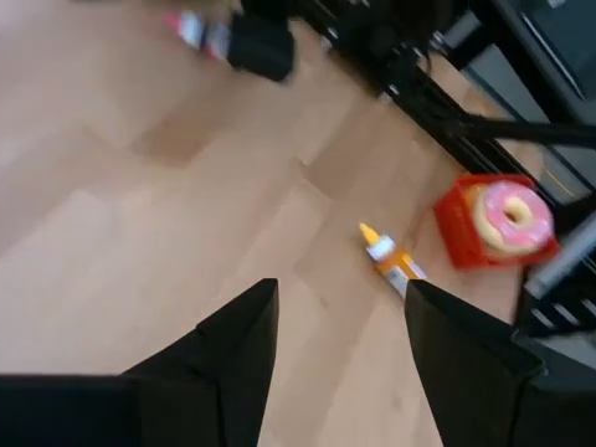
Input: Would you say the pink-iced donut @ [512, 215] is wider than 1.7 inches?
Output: yes
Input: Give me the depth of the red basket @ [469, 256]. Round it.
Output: 18 inches, roughly.
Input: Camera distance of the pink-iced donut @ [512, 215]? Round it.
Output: 18 inches, roughly.
